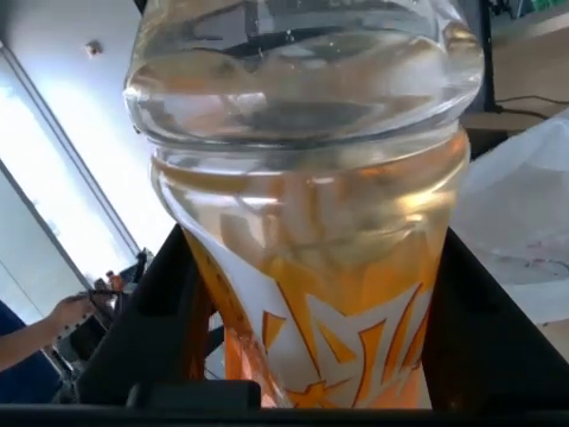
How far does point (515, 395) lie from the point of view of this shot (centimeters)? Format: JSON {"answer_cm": 6.6}
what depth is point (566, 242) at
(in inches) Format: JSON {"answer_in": 15.6}
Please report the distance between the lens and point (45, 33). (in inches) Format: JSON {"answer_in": 148.4}
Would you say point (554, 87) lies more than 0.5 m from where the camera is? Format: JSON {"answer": true}
